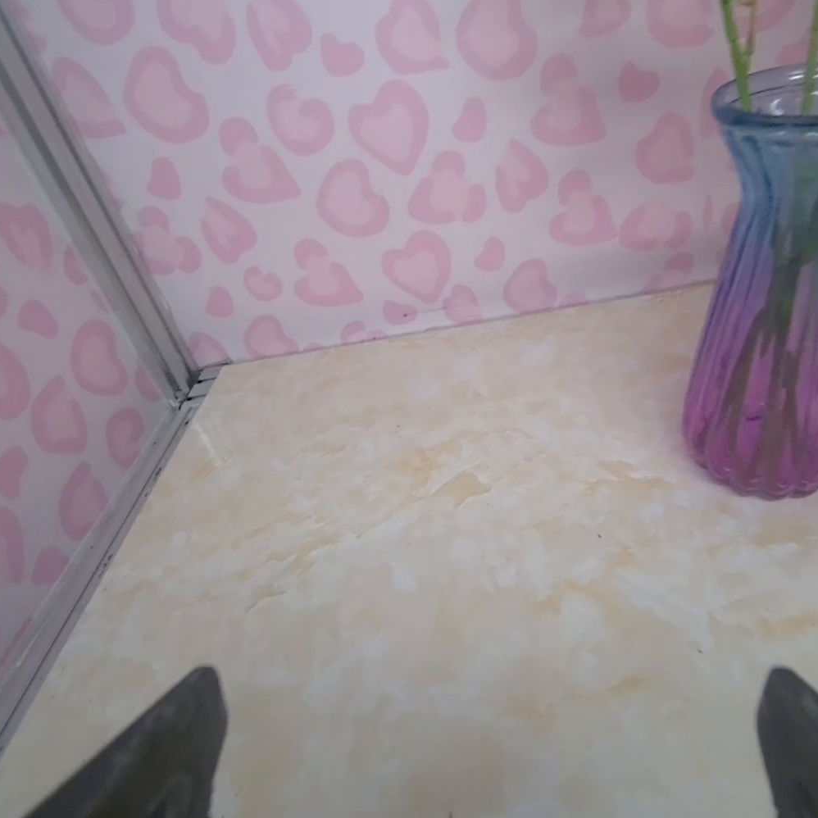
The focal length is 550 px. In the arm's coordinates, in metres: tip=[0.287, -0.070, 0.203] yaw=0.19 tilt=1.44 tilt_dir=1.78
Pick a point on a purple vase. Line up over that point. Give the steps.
Purple vase: pixel (771, 417)
Going straight down, the gripper lands: below the image
Error right in the image ≈ 0.156 m
Error up in the image ≈ 0.204 m
Image right, in the arm's axes = (cos(yaw), sin(yaw)) = (cos(0.19), sin(0.19)) = (0.982, 0.189)
Image up, in the arm's axes = (-sin(yaw), cos(yaw)) = (-0.189, 0.982)
Move = error right * image right + error up * image up = 0.156 * (0.982, 0.189) + 0.204 * (-0.189, 0.982) = (0.115, 0.230) m
New position = tip + move = (0.287, -0.070) + (0.115, 0.230) = (0.402, 0.160) m
Distance to move = sqrt(0.115^2 + 0.230^2) = 0.257 m
Already lined up (within 0.02 m)? 0.257 >= 0.02, so no
